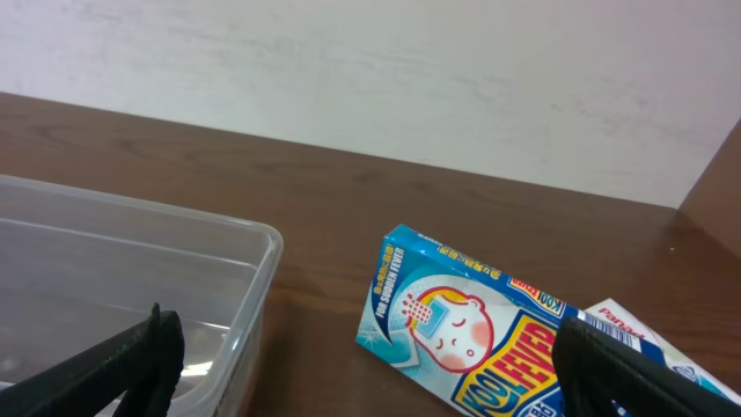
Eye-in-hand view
the blue box at pixel 476,330 offset left or right	6.7 cm to the right
fingertips to the blue box at pixel 476,330 along approach axis	10.9 cm
